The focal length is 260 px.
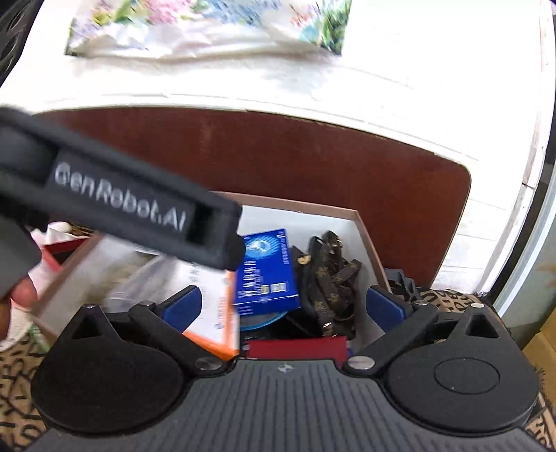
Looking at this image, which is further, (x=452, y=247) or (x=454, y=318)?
(x=452, y=247)

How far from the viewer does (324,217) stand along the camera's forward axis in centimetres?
34.8

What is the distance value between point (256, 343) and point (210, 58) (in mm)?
353

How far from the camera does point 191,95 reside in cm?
32.1

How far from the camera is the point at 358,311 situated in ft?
0.822

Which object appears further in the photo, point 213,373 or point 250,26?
point 250,26

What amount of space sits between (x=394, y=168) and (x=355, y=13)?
0.782 ft

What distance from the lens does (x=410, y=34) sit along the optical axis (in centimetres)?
28.0

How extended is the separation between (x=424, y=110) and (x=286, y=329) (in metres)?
0.363

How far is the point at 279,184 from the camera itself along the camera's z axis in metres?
0.346

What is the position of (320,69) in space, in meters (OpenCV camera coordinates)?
(0.049, -0.215, 0.311)

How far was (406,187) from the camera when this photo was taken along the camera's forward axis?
342mm

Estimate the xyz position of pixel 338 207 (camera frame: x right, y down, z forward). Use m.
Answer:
(0.074, -0.025, 0.357)

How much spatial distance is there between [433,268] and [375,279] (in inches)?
9.17

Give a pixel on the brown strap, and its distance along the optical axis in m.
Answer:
(326, 278), 0.240 m

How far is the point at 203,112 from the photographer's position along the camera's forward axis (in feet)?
1.007

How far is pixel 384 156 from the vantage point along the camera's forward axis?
325 millimetres
